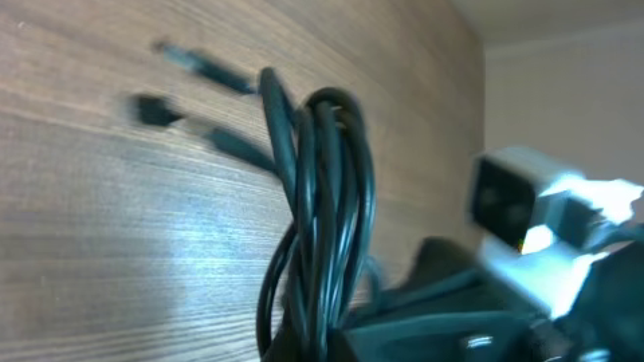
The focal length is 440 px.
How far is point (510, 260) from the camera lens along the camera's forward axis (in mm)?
213

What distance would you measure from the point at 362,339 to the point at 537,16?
0.865 m

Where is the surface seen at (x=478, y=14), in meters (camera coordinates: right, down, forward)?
(0.299, -0.320, 0.847)

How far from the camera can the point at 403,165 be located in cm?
62.5

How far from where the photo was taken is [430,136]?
0.712 metres

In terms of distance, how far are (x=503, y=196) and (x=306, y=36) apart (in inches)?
12.01

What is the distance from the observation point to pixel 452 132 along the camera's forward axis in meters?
0.796

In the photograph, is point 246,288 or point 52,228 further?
point 246,288

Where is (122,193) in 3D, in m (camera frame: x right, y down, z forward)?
(-0.130, 0.008, 0.280)

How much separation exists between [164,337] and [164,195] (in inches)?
3.95

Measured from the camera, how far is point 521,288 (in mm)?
207

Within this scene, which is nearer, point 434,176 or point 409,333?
point 409,333

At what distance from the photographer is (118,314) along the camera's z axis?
0.898 ft

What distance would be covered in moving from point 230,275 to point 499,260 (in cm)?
21.6

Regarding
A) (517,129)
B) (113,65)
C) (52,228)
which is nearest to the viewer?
(52,228)

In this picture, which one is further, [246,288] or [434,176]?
[434,176]

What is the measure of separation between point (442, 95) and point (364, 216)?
2.292 feet

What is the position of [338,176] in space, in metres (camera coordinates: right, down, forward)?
(0.004, -0.001, 0.103)

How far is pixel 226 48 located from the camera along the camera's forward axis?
1.178ft

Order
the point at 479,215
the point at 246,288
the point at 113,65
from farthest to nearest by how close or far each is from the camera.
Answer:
1. the point at 246,288
2. the point at 113,65
3. the point at 479,215

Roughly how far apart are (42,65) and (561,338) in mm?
304

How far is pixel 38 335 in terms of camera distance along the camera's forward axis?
0.235 metres

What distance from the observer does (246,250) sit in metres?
0.369
